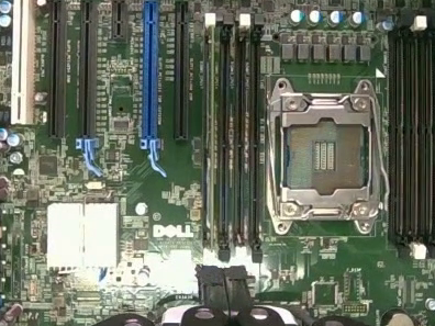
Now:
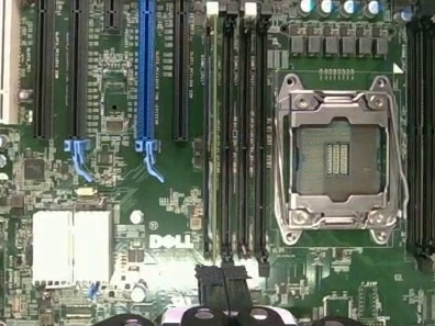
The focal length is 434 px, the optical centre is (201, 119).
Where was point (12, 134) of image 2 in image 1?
[28, 133]
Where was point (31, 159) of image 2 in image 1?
[45, 156]
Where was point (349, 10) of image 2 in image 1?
[335, 20]
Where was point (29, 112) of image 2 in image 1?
[43, 113]
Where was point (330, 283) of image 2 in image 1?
[317, 269]
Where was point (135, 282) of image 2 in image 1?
[140, 268]
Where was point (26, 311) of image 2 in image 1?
[41, 294]
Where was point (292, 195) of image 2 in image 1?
[283, 189]
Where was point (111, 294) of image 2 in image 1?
[118, 279]
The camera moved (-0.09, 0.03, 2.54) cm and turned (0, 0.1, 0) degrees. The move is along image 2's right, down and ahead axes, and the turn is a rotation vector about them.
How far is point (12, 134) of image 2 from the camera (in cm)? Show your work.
In image 1: (28, 133)
Lens distortion: small
With the camera's turn undone = (28, 133) rotated by (0, -0.1, 0) degrees = (27, 133)
Parallax in x = 27 - 12 = 15 px
Pixels from centre = 27 - 201 = -174 px
Depth = (focal length * move right - pixels from centre * move ahead) / parallax = (434 * (-0.09) - (-174) * 2.54) / 15 = (-39.06 - (-441.96)) / 15 = 402.9 / 15 = 26.9 cm
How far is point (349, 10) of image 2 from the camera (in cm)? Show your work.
In image 1: (335, 20)
Lens distortion: small
With the camera's turn undone = (335, 20) rotated by (0, -0.1, 0) degrees = (334, 20)
Parallax in x = 334 - 349 = -15 px
Pixels from centre = 334 - 201 = 133 px
Depth = (focal length * move right - pixels from centre * move ahead) / parallax = (434 * (-0.09) - 133 * 2.54) / (-15) = (-39.06 - 337.82) / (-15) = -376.88 / (-15) = 25.1 cm
